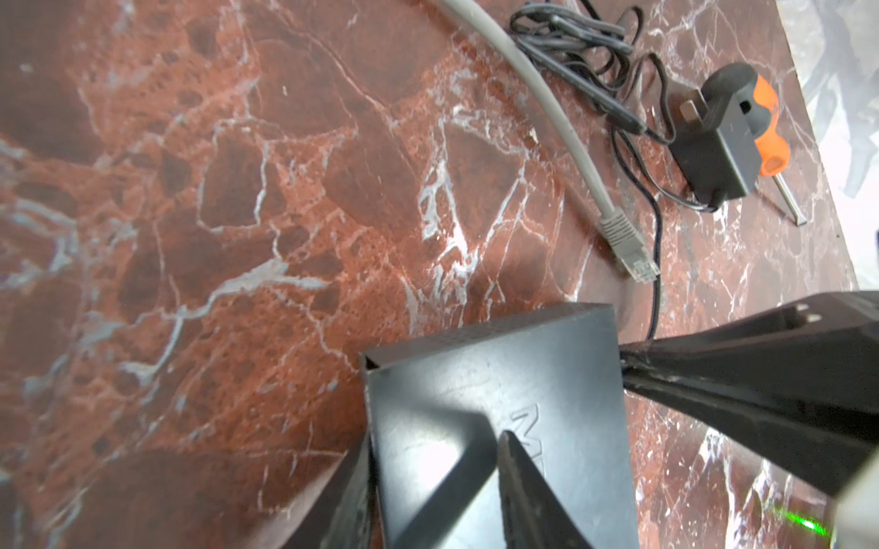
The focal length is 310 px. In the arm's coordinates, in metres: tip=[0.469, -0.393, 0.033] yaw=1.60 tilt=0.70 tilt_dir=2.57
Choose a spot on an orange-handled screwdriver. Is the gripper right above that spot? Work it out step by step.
Orange-handled screwdriver: at (770, 128)
Spot straight below the gripper: (434, 451)
Offset right in the image: about 0.240 m
Offset up in the image: about 0.149 m
Image right, in the arm's axes = (cos(yaw), sin(yaw)) = (cos(1.60), sin(1.60)) = (-0.029, 1.000)
Image up, in the arm's axes = (-sin(yaw), cos(yaw)) = (-1.000, -0.029)
Move = offset right * image right + offset up * image up = 0.240 * (-0.029, 1.000) + 0.149 * (-1.000, -0.029) = (-0.156, 0.236) m
New position = tip + move = (0.469, -0.393) + (-0.156, 0.236) = (0.313, -0.157) m
Length of the move = sqrt((-0.156)^2 + 0.236^2) = 0.283 m
Lined up (within 0.02 m)? 0.283 >= 0.02, so no
